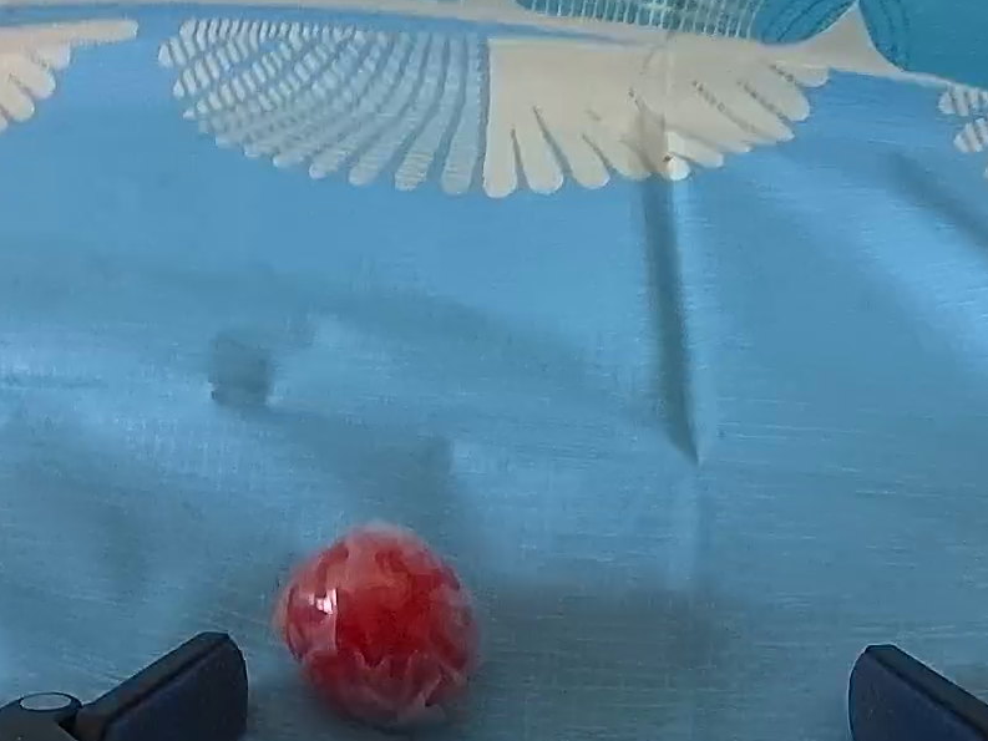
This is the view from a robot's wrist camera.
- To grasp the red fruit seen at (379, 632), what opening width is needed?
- approx. 0.029 m
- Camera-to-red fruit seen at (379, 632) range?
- approx. 0.137 m
